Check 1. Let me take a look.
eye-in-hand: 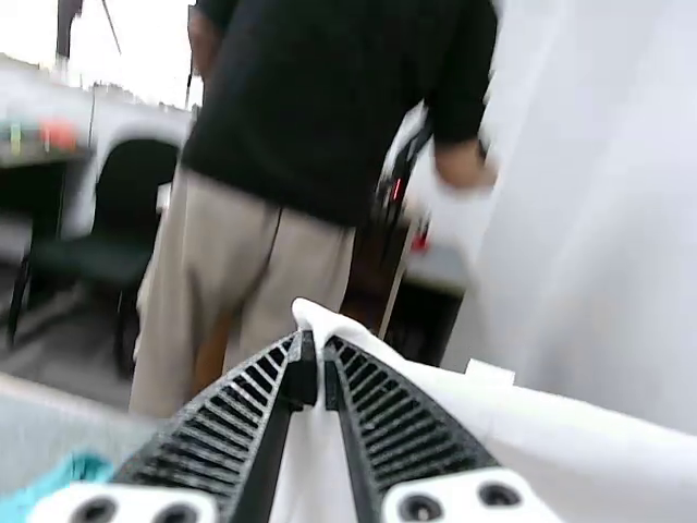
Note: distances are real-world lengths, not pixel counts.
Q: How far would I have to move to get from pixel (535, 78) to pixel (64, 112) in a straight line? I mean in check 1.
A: 1.92 meters
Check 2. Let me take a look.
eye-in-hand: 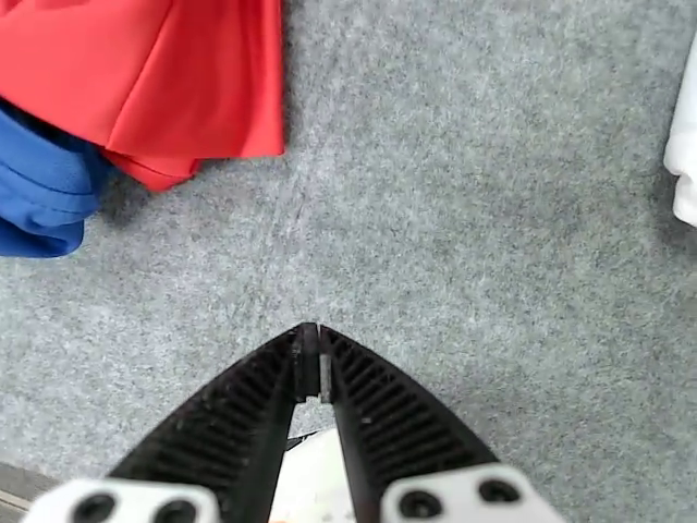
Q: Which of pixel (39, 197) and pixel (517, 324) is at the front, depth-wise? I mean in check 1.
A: Pixel (517, 324)
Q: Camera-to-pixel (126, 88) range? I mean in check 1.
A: 2.18 meters
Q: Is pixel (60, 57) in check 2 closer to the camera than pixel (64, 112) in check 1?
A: Yes
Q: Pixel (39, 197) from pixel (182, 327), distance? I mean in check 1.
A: 1.69 meters
